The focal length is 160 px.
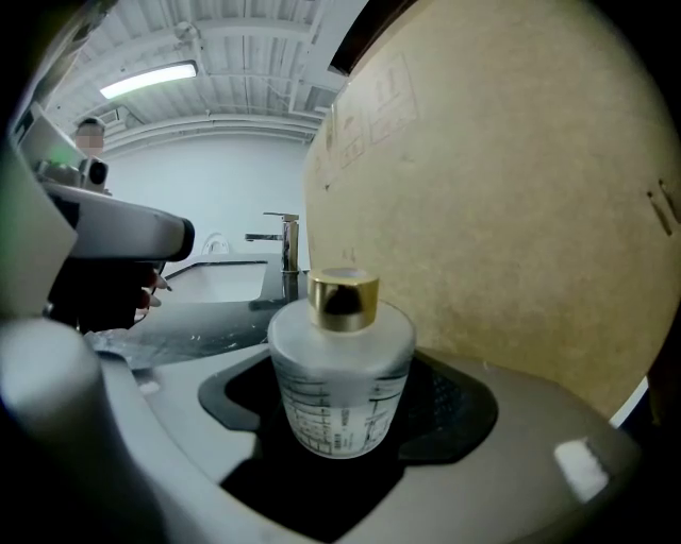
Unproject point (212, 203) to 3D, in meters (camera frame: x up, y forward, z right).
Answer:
(0.901, 1.802, -1.841)

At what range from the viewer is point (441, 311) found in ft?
0.288

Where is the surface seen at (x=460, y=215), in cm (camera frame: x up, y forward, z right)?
(2.6, 6.8, 5.8)

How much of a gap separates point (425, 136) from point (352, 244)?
0.122 m

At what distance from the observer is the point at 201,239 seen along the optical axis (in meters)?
1.817

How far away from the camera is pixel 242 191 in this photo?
6.374 ft

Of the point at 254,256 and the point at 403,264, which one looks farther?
the point at 254,256

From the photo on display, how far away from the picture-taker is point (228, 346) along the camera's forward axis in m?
0.153

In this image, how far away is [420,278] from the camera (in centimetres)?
9.9

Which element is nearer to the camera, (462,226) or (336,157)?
(462,226)

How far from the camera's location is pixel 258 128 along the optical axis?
168.6cm

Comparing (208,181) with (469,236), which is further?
(208,181)

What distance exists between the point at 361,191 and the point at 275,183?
2508 mm

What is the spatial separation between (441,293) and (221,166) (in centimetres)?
285.3

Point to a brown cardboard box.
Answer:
[512,211]

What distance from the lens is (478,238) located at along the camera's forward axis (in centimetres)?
6.3

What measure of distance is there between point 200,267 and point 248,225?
72.29 inches

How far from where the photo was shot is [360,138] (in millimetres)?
125
